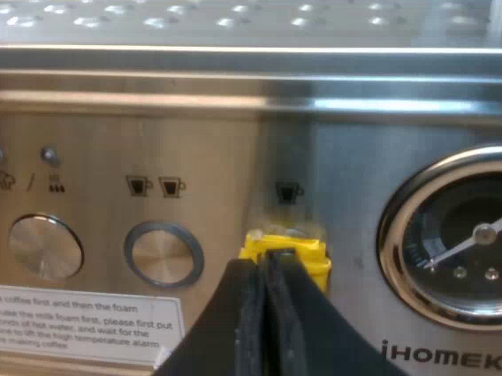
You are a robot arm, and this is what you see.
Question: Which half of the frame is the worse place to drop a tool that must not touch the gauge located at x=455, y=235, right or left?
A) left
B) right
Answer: B

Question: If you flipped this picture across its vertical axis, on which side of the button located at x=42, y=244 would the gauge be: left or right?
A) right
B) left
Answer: B

